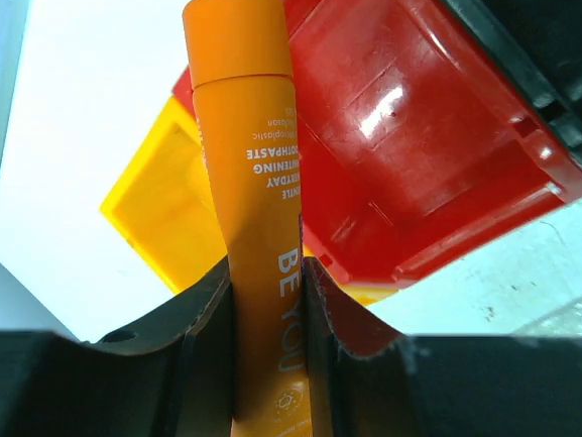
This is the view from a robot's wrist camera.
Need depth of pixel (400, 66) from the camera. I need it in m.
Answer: From the lens, pixel (400, 66) is about 0.228 m away.
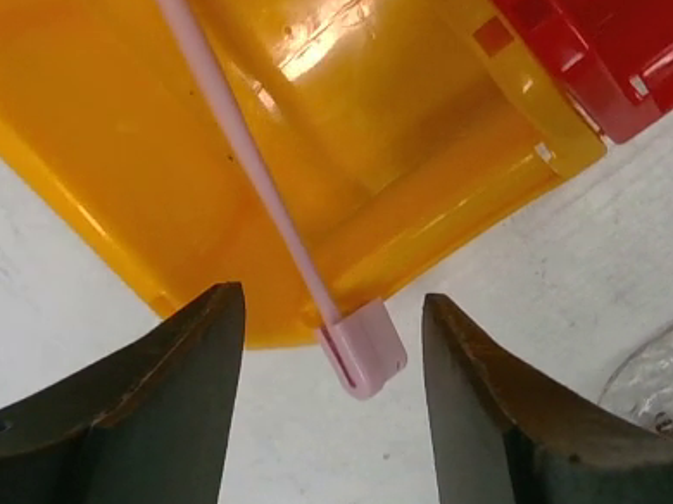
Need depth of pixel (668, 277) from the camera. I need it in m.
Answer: From the lens, pixel (668, 277) is about 0.245 m away.
